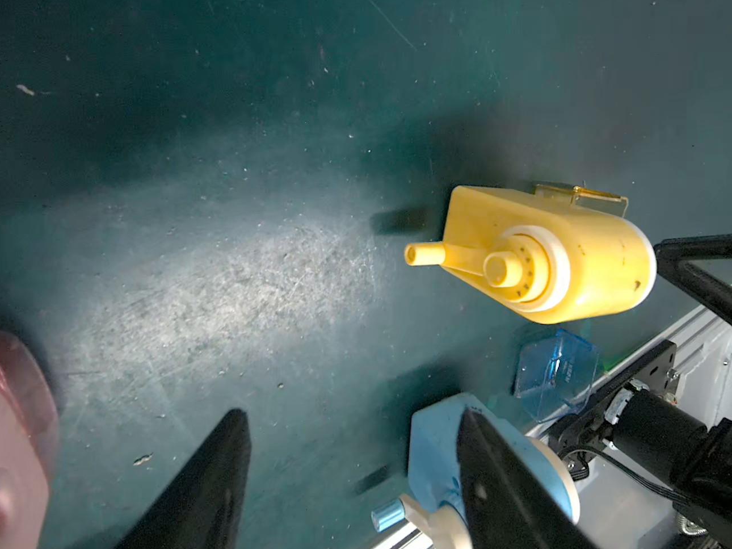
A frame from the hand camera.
### In the photo, does the sharpener at 582,267 appear to the left of the hand?
No

### Tell me how much farther the gripper must advance to line up with the sharpener at 582,267.
7.6cm

